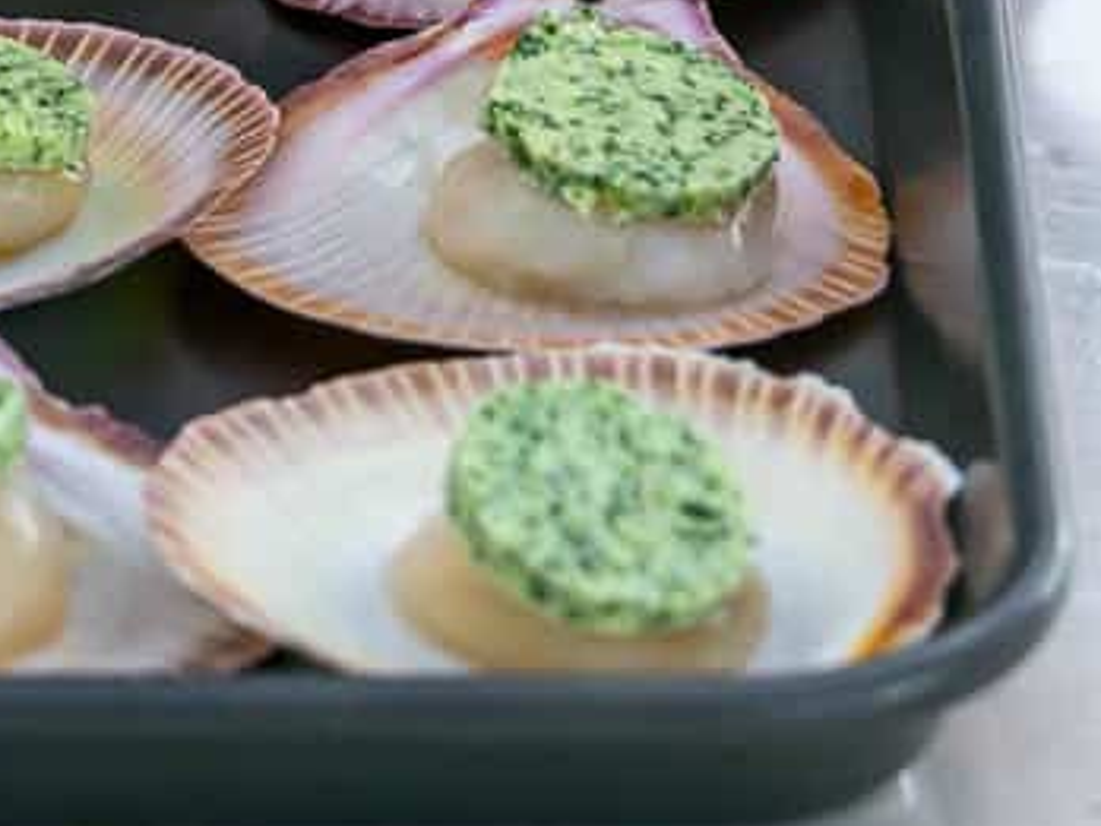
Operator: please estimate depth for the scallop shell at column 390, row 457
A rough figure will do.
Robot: ~804 millimetres
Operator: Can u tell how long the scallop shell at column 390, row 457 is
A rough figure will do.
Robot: ~87 millimetres
